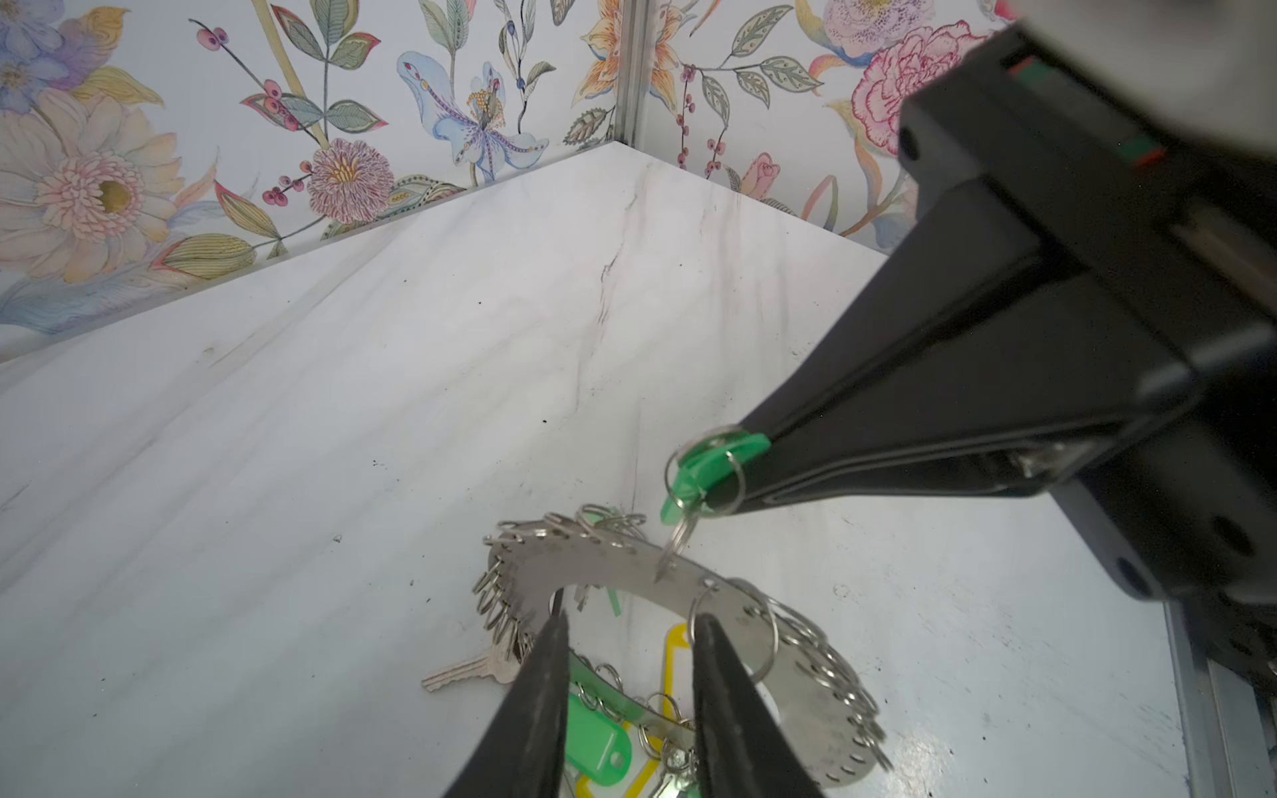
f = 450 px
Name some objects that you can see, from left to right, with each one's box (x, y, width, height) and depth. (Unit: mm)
silver key: [422, 644, 97, 48], 225 mm
green key tag: [565, 694, 68, 93], 201 mm
green key tag: [660, 430, 111, 95], 98 mm

